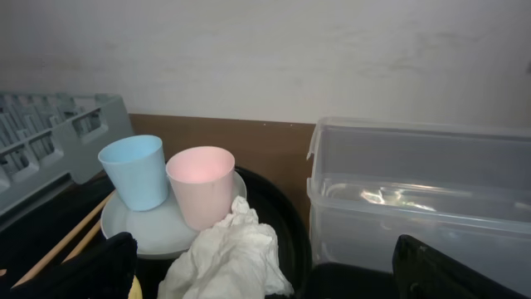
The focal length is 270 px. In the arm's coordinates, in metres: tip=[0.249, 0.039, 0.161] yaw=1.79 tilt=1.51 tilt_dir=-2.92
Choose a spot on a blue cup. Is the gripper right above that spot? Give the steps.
Blue cup: pixel (124, 166)
Where the gripper would land: below the picture
Error right in the picture: about -0.167 m
Error up in the picture: about 0.199 m
Picture right, in the arm's axes = (cos(yaw), sin(yaw)) = (cos(1.79), sin(1.79)) = (-0.217, 0.976)
Picture up, in the arm's axes = (-sin(yaw), cos(yaw)) = (-0.976, -0.217)
Move = error right * picture right + error up * picture up = -0.167 * (-0.217, 0.976) + 0.199 * (-0.976, -0.217) = (-0.158, -0.206) m
Goal = tip + move = (0.249, 0.039) + (-0.158, -0.206) = (0.091, -0.167) m
Length of the move = sqrt((-0.158)^2 + (-0.206)^2) = 0.260 m
Lined up (within 0.02 m)? 0.260 >= 0.02, so no
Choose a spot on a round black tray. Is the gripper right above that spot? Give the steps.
Round black tray: pixel (36, 232)
Where the gripper would land: below the picture
Error right in the picture: about -0.296 m
Error up in the picture: about 0.179 m
Picture right, in the arm's axes = (cos(yaw), sin(yaw)) = (cos(1.79), sin(1.79)) = (-0.217, 0.976)
Picture up, in the arm's axes = (-sin(yaw), cos(yaw)) = (-0.976, -0.217)
Move = error right * picture right + error up * picture up = -0.296 * (-0.217, 0.976) + 0.179 * (-0.976, -0.217) = (-0.110, -0.328) m
Goal = tip + move = (0.249, 0.039) + (-0.110, -0.328) = (0.139, -0.289) m
Length of the move = sqrt((-0.110)^2 + (-0.328)^2) = 0.346 m
Lined up (within 0.02 m)? 0.346 >= 0.02, so no
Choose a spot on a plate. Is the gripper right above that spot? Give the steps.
Plate: pixel (159, 229)
Where the gripper would land: below the picture
Error right in the picture: about -0.137 m
Error up in the picture: about 0.181 m
Picture right, in the arm's axes = (cos(yaw), sin(yaw)) = (cos(1.79), sin(1.79)) = (-0.217, 0.976)
Picture up, in the arm's axes = (-sin(yaw), cos(yaw)) = (-0.976, -0.217)
Move = error right * picture right + error up * picture up = -0.137 * (-0.217, 0.976) + 0.181 * (-0.976, -0.217) = (-0.147, -0.173) m
Goal = tip + move = (0.249, 0.039) + (-0.147, -0.173) = (0.102, -0.134) m
Length of the move = sqrt((-0.147)^2 + (-0.173)^2) = 0.227 m
Lined up (within 0.02 m)? 0.227 >= 0.02, so no
